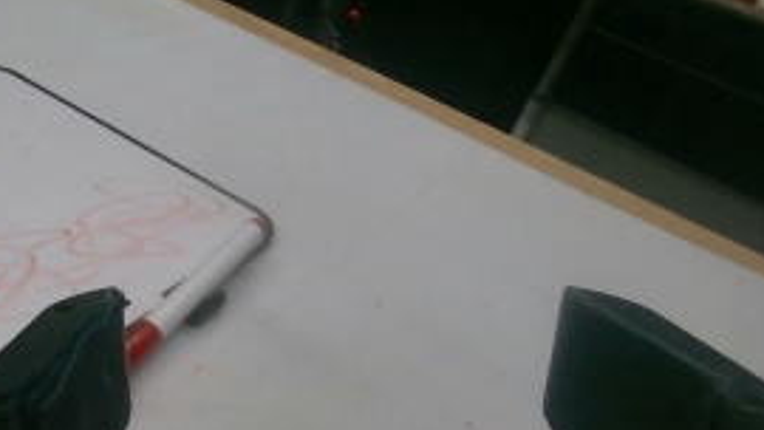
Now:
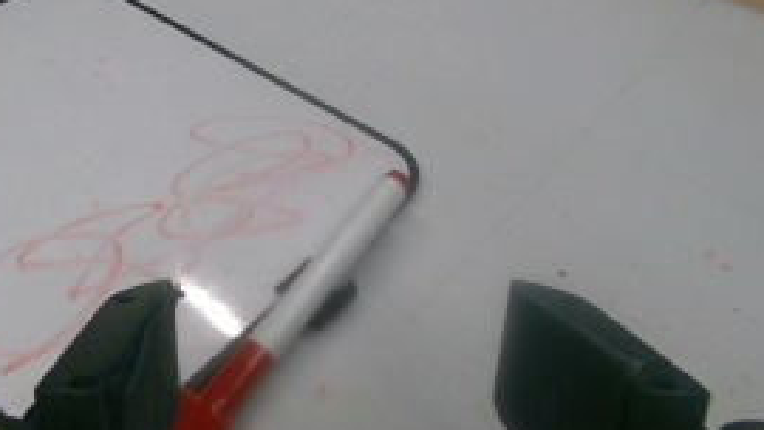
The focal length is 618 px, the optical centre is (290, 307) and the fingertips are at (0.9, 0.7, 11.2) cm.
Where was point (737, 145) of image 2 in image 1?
[500, 234]
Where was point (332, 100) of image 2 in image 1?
[208, 175]
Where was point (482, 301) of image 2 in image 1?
[320, 316]
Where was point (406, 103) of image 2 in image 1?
[264, 184]
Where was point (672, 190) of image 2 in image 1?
[455, 257]
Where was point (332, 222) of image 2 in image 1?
[206, 253]
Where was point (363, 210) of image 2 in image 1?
[231, 246]
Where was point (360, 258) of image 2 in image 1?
[226, 279]
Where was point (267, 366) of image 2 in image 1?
[155, 343]
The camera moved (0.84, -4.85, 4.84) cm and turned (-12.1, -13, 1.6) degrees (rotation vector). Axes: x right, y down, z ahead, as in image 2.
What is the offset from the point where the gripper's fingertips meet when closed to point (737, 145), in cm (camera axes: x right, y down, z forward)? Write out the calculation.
In image 1: (500, 234)
Lens distortion: small
Without the rotation = (500, 234) rotated by (12.1, 13, -1.6) degrees = (686, 69)
Disparity in y = 69 - 145 = -76 px
Pixels from centre = 69 - 307 = -238 px
Depth = (focal length * move down - pixels from centre * move ahead) / disparity = (618 * (-4.85) - (-238) * 4.84) / (-76) = (-2997.3 - (-1151.92)) / (-76) = -1845.38 / (-76) = 24.3 cm
Right of the camera ~ 17.8 cm
Down from the camera ~ -6.5 cm
From the fingertips = (right, down, depth) - fingertips = (17.8, -6.5, 24.3) - (0.9, 0.7, 11.2) = (16.9, -7.2, 13.1) cm
If I closed now, would that point be between the fingertips? no
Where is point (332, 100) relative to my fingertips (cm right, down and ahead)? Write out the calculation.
In image 1: (208, 175)
Lens distortion: small
Without the rotation = (208, 175) rotated by (12.1, 13, -1.6) degrees = (343, 31)
Disparity in y = 31 - 100 = -69 px
Pixels from centre = 31 - 307 = -276 px
Depth = (focal length * move down - pixels from centre * move ahead) / disparity = (618 * (-4.85) - (-276) * 4.84) / (-69) = (-2997.3 - (-1335.84)) / (-69) = -1661.46 / (-69) = 24.1 cm
Right of the camera = (x - centre x) * depth / focal length = (332 - 290) * 24.1 / 618 = 1.6 cm
Down from the camera = (y - centre y) * depth / focal length = (100 - 307) * 24.1 / 618 = -8.1 cm
From the fingertips = (right, down, depth) - fingertips = (1.6, -8.1, 24.1) - (0.9, 0.7, 11.2) = (0.7, -8.8, 12.9) cm
If I closed now, would that point be between the fingertips? no
